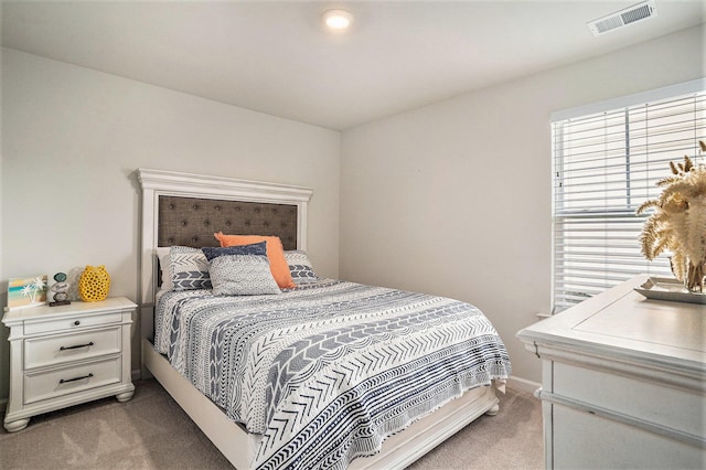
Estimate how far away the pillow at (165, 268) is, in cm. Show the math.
Opposite edges: (163, 247), (165, 290)
True span ≈ 34.0 cm
Apparent span = √((165 - 163)² + (290 - 247)²) = 43 px
Focal length ≈ 360 px
Distance from the camera = focal length · true span / apparent span = 360 · 34.0 / 43 = 284.7 cm
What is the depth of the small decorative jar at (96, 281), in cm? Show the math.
Opposite edges: (94, 265), (94, 302)
True span ≈ 26.0 cm
Apparent span = 302 - 265 = 37 px
Distance from the camera = focal length · true span / apparent span = 360 · 26.0 / 37 = 253.0 cm
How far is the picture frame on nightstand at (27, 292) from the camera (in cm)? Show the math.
Opposite edges: (7, 292), (47, 292)
True span ≈ 26.2 cm
Apparent span = 47 - 7 = 40 px
Distance from the camera = focal length · true span / apparent span = 360 · 26.2 / 40 = 235.8 cm
